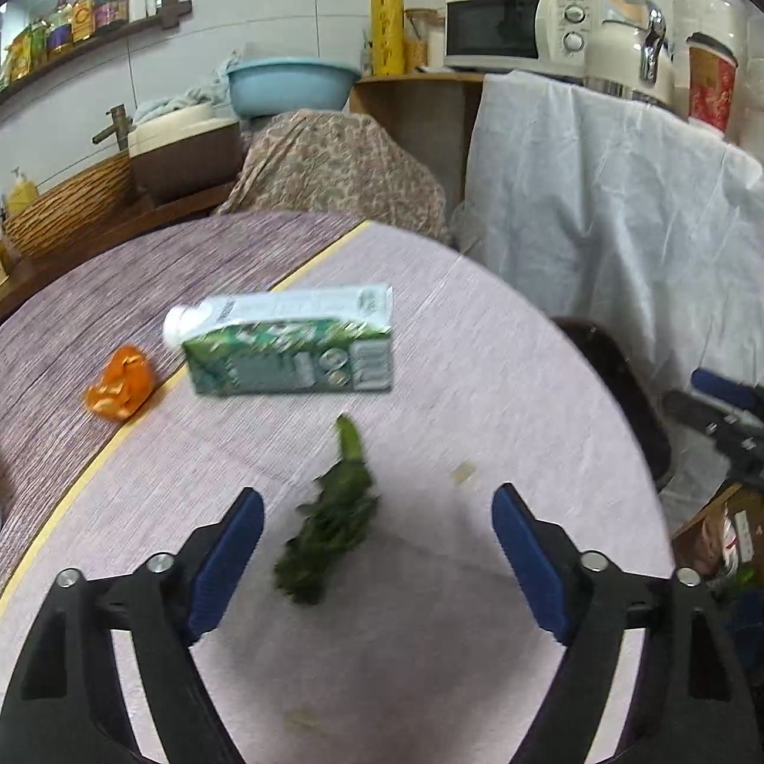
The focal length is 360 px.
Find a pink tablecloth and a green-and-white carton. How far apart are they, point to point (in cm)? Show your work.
Pink tablecloth: at (495, 365), depth ~ 21.8 cm
Green-and-white carton: at (290, 344), depth ~ 17.4 cm
Gap in the image plane ~ 11.7 cm
Depth gap = 21.8 - 17.4 = 4.4 cm
Straight-line distance = sqrt(gap in the image plane**2 + depth gap**2) = sqrt(11.7**2 + 4.4**2) = 12.5 cm
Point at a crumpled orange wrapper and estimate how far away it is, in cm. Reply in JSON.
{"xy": [119, 384], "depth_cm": 18.5}
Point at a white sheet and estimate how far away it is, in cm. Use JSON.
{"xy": [642, 224], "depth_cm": 37.8}
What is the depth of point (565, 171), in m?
0.462
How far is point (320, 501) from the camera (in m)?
0.150
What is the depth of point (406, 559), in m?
0.142
